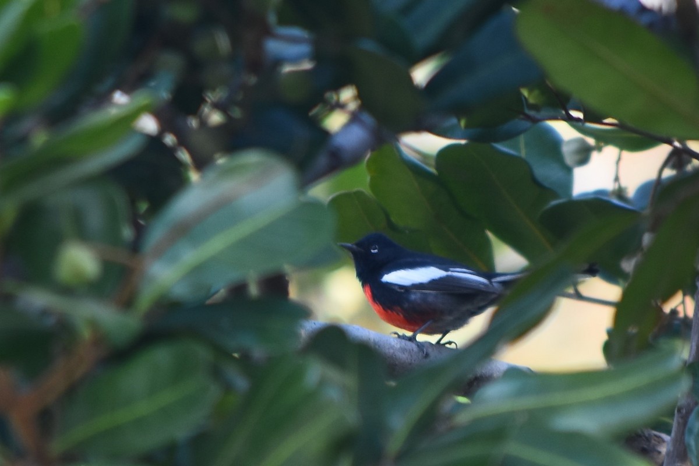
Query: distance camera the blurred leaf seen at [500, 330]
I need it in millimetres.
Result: Maybe 495mm.
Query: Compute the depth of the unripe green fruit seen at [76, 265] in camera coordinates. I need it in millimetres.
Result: The unripe green fruit seen at [76, 265] sits about 472mm away.
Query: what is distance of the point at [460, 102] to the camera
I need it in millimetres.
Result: Depth: 535mm.
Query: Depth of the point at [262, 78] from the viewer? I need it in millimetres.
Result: About 520mm from the camera.
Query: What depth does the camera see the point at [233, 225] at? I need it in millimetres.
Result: Somewhere near 482mm.
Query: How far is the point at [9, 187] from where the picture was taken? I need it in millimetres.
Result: Somewhere near 477mm.
